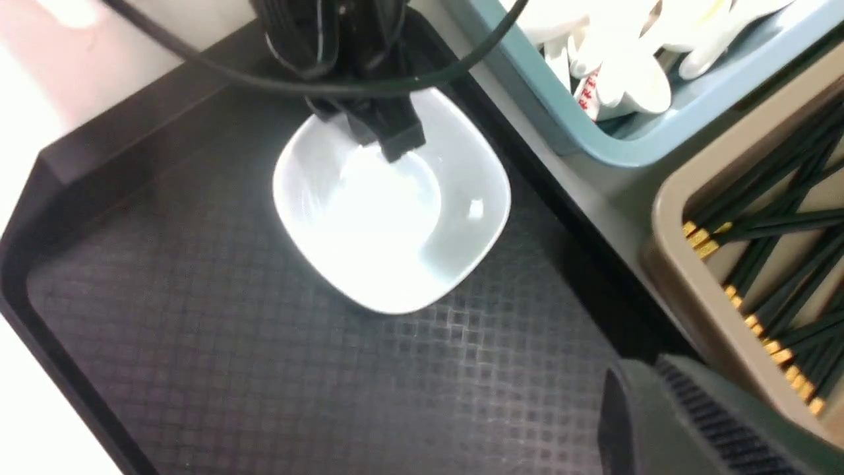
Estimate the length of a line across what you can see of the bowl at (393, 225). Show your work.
True size ≈ 12.4 cm
Edge pixels: (314, 266), (469, 119)
Size in the image = √((469 - 314)² + (266 - 119)²) = 214 px
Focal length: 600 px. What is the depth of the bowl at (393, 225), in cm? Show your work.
Depth = focal length · true size / size in the image = 600 · 12.4 / 214 = 34.8 cm
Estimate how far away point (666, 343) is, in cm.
35.6
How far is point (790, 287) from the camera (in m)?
0.37
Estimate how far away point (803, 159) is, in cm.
37.7
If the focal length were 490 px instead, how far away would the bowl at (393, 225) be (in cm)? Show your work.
Depth = focal length · true size / size in the image = 490 · 12.4 / 214 = 28.4 cm
